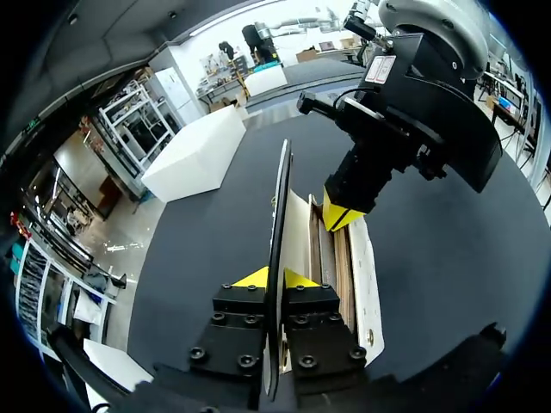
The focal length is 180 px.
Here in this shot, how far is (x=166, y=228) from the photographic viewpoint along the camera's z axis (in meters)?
0.528

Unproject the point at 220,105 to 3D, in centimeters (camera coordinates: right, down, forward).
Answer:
(-156.0, -287.2, 451.8)

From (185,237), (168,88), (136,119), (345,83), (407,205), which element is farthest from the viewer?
(168,88)

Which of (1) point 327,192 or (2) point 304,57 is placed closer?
(1) point 327,192

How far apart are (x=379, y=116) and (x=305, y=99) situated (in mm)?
48

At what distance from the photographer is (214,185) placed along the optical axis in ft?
1.805

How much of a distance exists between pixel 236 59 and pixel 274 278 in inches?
224.55

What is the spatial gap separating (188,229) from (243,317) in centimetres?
47.3

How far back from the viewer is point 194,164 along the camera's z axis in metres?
0.493

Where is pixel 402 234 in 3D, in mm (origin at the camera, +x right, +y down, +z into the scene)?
(227, 52, 265)

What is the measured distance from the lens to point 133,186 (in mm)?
2609

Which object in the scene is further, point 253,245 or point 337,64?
point 337,64

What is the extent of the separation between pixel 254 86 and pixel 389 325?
165.9 centimetres

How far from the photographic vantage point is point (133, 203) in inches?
118.34

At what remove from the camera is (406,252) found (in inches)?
9.55

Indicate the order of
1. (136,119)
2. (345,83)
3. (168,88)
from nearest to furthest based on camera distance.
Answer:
(345,83)
(136,119)
(168,88)

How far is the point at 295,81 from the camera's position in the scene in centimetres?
123.2

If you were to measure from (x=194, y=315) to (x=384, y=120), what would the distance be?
422 millimetres

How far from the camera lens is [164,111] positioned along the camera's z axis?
3269 millimetres

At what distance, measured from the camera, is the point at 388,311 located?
19.9 cm

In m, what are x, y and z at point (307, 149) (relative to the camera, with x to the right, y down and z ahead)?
(0.098, -0.169, 0.526)

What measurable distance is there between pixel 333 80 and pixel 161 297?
144.1cm
